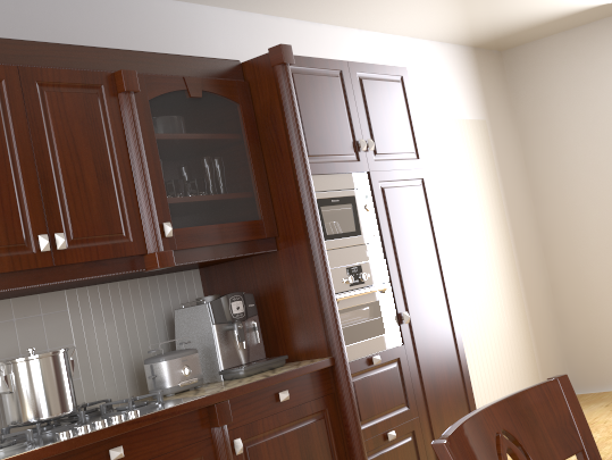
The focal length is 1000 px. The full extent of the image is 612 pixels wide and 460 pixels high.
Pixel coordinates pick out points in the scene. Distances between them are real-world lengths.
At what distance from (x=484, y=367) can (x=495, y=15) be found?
2.10 metres

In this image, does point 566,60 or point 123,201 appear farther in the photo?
point 566,60

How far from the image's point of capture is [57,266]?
10.3ft

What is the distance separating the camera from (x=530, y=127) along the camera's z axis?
6948 millimetres

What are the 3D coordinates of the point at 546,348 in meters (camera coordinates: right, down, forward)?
(1.63, 0.80, 6.72)

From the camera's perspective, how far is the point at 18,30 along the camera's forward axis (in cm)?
375

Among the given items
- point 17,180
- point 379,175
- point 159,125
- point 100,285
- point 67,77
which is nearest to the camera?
point 17,180

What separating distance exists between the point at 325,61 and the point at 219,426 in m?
1.69

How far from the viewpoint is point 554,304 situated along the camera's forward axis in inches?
273

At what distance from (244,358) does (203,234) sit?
20.6 inches

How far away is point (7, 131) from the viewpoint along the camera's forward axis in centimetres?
307

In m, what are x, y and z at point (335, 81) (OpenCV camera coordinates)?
(0.13, -0.64, 4.28)

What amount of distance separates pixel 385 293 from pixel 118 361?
116 centimetres

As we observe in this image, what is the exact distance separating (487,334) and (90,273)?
3.43 m

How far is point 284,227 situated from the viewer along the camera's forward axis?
13.0 ft

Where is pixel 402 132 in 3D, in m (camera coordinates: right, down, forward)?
(0.45, -0.45, 4.64)

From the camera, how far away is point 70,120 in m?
3.26

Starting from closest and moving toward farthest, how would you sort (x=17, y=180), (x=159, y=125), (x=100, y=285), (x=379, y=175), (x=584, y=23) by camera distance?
(x=17, y=180), (x=159, y=125), (x=100, y=285), (x=379, y=175), (x=584, y=23)

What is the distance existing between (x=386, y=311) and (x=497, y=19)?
8.29ft

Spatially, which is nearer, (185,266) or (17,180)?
(17,180)

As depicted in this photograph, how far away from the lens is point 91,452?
2.93 metres

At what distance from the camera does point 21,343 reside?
3.51m

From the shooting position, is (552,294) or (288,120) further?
(552,294)
